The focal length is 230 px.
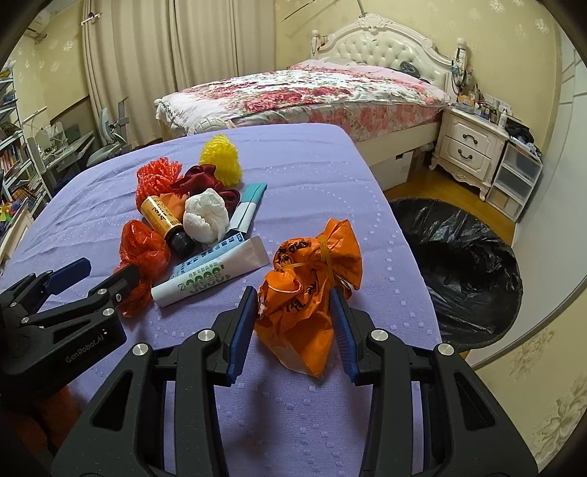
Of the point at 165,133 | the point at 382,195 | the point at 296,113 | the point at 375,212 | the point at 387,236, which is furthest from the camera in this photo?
the point at 165,133

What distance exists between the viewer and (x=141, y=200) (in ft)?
0.658

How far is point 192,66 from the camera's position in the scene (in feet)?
6.236

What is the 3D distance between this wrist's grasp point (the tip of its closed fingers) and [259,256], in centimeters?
5.3

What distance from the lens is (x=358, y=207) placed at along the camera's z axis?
215 millimetres

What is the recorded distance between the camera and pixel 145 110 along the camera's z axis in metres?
1.907

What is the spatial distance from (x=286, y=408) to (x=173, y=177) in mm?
245

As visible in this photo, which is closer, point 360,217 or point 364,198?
point 360,217

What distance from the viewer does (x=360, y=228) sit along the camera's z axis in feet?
0.637

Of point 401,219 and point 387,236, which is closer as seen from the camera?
point 387,236

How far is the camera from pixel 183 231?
18.0 cm

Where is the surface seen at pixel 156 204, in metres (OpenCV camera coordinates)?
(-0.127, -0.029, 0.179)

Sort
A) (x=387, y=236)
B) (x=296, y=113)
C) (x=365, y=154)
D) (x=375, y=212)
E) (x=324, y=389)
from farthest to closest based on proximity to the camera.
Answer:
(x=365, y=154), (x=296, y=113), (x=375, y=212), (x=387, y=236), (x=324, y=389)

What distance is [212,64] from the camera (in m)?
2.029

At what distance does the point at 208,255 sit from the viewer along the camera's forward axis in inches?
6.48

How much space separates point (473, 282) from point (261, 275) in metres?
0.356

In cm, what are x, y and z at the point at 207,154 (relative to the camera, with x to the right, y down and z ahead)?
(-9.6, -9.1, 22.6)

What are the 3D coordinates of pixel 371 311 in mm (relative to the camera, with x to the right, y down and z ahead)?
(52, 50, 139)

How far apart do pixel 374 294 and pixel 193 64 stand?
298.1 cm

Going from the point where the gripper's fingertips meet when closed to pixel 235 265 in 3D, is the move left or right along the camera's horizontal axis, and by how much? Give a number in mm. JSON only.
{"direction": "left", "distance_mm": 44}

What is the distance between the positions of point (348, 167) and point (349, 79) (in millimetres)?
1303

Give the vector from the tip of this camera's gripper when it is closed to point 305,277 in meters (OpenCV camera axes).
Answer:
(0.005, -0.015, -0.011)

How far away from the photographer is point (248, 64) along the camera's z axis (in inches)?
90.26

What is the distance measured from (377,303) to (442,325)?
21.8 cm

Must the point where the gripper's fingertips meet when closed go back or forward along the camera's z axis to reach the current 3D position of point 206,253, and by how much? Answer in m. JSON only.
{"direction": "forward", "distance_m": 0.038}

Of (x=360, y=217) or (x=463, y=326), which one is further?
(x=463, y=326)

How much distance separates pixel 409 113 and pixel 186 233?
1.274m
